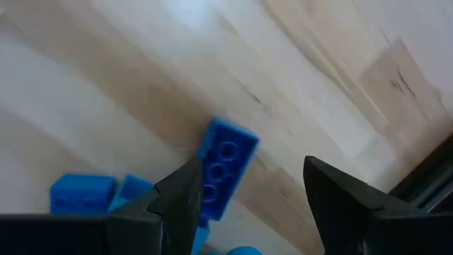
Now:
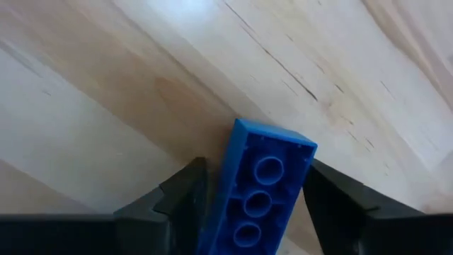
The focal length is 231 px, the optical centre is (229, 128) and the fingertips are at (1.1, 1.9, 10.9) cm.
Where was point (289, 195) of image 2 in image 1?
[238, 171]
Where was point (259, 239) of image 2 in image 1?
[214, 195]
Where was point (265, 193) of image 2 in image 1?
[223, 166]
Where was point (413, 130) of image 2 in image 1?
[335, 129]
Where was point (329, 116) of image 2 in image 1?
[270, 115]
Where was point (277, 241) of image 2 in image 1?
[227, 200]
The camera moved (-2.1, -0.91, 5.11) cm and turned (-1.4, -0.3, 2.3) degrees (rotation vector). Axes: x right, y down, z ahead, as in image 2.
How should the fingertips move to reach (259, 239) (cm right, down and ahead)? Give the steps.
Match in image 1: (214, 195)
Lens distortion: small
Without the rotation = (214, 195) rotated by (1.4, 0.3, -2.3) degrees = (218, 189)
Shift in y = 189 − 239 = -50 px
Pixels from centre = 189 − 128 = 61 px
Depth = (focal length × move down − pixels from centre × move ahead) ÷ shift = (231 × (-0.91) − 61 × 5.11) ÷ (-50) = (-210.21 − 311.71) ÷ (-50) = -521.92 ÷ (-50) = 10.4 cm
Right of the camera = (x − centre x) × depth ÷ focal length = (259 − 229) × 10.4 ÷ 231 = 1.4 cm
Down from the camera = (y − centre y) × depth ÷ focal length = (239 − 128) × 10.4 ÷ 231 = 5.0 cm
From the fingertips = (right, down, depth) − fingertips = (1.4, 5.0, 10.4) − (1.1, 1.9, 10.9) = (0.3, 3.1, -0.5) cm
Would closing now pinch that exact spot? no
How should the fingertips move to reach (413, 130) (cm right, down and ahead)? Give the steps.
Match in image 1: (335, 129)
Lens distortion: small
Without the rotation = (335, 129) rotated by (1.4, 0.3, -2.3) degrees = (336, 119)
Shift in x = 336 − 413 = -77 px
Pixels from centre = 336 − 229 = 107 px
Depth = (focal length × move right − pixels from centre × move ahead) ÷ shift = (231 × (-2.1) − 107 × 5.11) ÷ (-77) = (-485.1 − 546.77) ÷ (-77) = -1031.87 ÷ (-77) = 13.4 cm
Right of the camera = (x − centre x) × depth ÷ focal length = (413 − 229) × 13.4 ÷ 231 = 10.7 cm
Down from the camera = (y − centre y) × depth ÷ focal length = (130 − 128) × 13.4 ÷ 231 = 0.1 cm
From the fingertips = (right, down, depth) − fingertips = (10.7, 0.1, 13.4) − (1.1, 1.9, 10.9) = (9.6, -1.8, 2.5) cm
Would closing now pinch that exact spot? no
